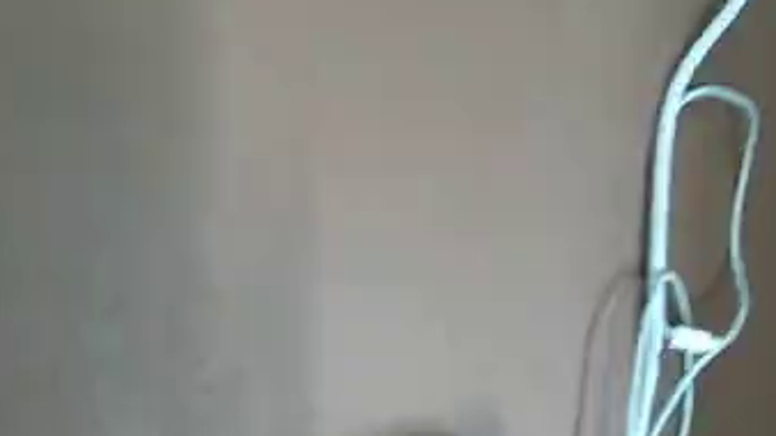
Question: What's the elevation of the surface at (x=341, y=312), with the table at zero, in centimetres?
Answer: approximately 0.0 centimeters

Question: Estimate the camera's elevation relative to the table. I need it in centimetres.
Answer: approximately 16.0 centimeters

